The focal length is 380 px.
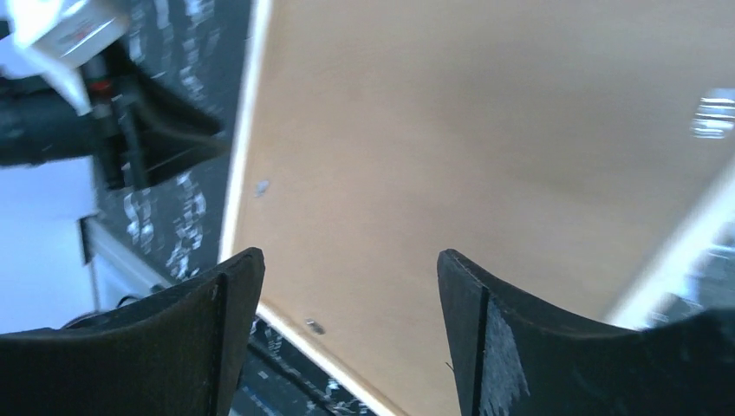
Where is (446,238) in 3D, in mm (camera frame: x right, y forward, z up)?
(58, 279, -20)

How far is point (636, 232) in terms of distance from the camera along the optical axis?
8.38 inches

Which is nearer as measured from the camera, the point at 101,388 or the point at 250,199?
the point at 101,388

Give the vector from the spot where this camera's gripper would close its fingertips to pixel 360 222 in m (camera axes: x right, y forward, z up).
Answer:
(0.002, 0.165, 0.009)

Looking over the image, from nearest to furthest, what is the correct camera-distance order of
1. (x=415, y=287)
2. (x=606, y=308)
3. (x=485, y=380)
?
(x=485, y=380) < (x=606, y=308) < (x=415, y=287)

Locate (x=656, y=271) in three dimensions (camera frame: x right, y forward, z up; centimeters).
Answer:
(16.5, 21.2, -3.4)

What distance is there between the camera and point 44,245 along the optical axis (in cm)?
61.6

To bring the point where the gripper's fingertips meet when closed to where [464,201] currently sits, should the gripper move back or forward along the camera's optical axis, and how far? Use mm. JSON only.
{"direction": "forward", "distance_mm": 115}

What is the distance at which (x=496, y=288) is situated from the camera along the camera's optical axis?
0.323 feet

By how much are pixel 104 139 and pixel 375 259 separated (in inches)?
8.58

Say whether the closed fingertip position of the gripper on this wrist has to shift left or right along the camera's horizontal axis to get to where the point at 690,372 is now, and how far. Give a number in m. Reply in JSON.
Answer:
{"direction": "right", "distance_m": 0.041}

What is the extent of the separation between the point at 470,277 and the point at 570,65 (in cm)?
16.8

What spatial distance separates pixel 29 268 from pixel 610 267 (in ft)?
2.64

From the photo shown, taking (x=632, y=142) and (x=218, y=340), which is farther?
(x=632, y=142)

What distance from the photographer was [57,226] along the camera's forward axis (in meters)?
0.62

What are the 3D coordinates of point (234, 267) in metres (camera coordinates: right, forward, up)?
(-0.042, 0.118, -0.017)

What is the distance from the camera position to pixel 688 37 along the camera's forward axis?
0.593 ft

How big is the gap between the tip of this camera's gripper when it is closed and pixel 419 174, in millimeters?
144

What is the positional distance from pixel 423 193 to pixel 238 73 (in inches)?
8.42

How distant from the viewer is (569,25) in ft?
0.67

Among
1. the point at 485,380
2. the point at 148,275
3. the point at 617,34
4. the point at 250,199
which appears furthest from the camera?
the point at 148,275

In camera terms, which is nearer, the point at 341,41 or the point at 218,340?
the point at 218,340

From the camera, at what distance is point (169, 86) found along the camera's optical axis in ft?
1.37

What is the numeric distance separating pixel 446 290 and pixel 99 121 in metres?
0.26

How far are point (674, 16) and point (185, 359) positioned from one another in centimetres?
25.0

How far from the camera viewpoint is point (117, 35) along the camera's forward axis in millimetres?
214

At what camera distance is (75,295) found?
695mm
